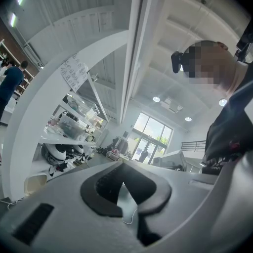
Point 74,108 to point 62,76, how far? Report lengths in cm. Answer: 49 cm
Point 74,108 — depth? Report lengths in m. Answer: It's roughly 0.79 m from the lens.
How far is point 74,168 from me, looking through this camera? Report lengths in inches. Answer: I'd estimate 53 in.
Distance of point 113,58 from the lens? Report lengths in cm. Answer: I'd say 137 cm.
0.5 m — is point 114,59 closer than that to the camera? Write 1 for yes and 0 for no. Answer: 0
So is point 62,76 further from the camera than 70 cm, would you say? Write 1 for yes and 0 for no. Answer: 0
